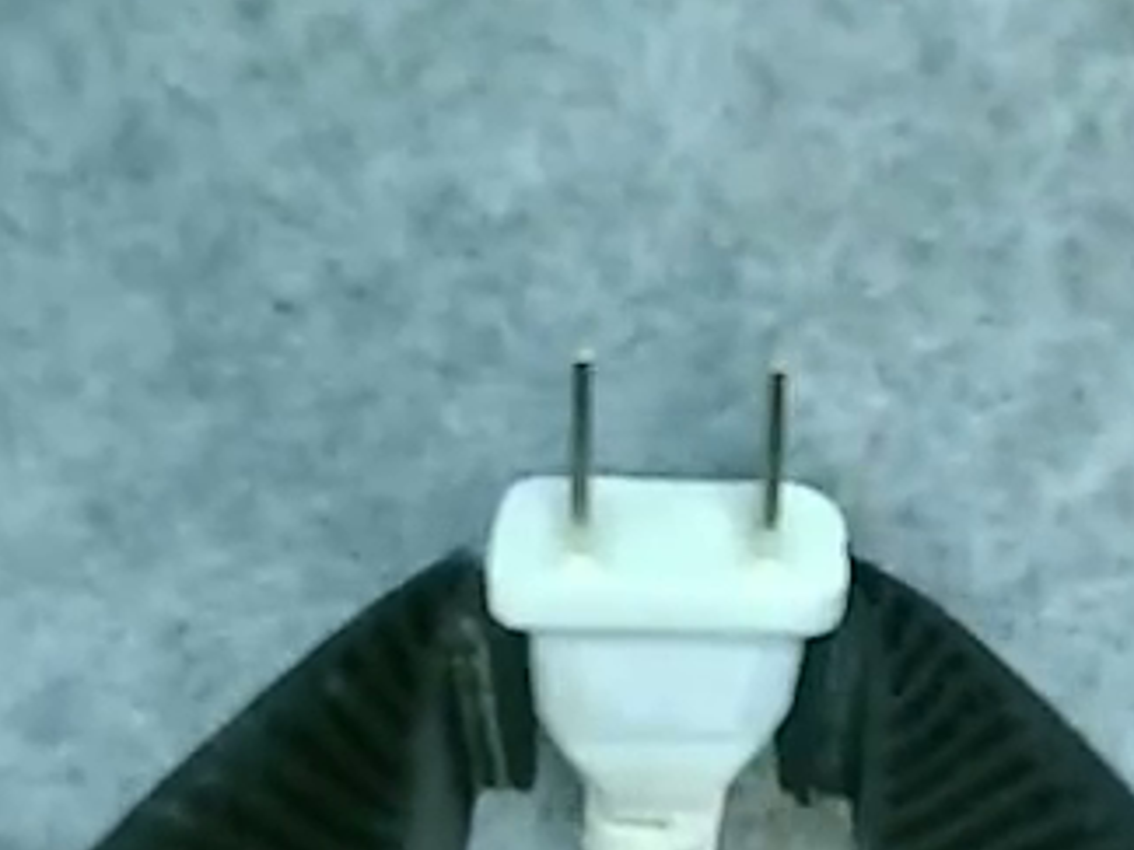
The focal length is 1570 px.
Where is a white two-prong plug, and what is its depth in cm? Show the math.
Location: (670, 599)
Edges: (487, 568), (788, 701)
Span in the image = √((788 − 487)² + (701 − 568)²) = 329 px
Physical span ≈ 2.4 cm
Depth = focal length × physical span ÷ span in the image = 1570 × 2.4 ÷ 329 = 11.5 cm
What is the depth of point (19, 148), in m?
0.12
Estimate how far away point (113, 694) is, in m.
0.14
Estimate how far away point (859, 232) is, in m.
0.12
